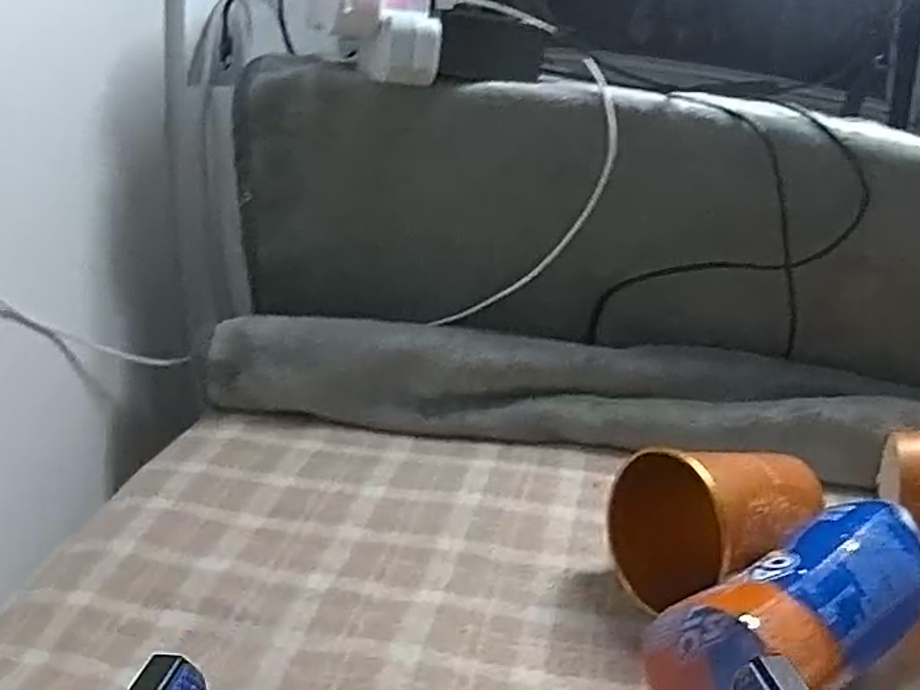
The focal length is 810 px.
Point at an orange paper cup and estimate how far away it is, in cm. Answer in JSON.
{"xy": [664, 539], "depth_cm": 35.1}
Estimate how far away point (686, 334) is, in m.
0.471
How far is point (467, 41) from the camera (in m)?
0.424
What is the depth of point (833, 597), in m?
0.261
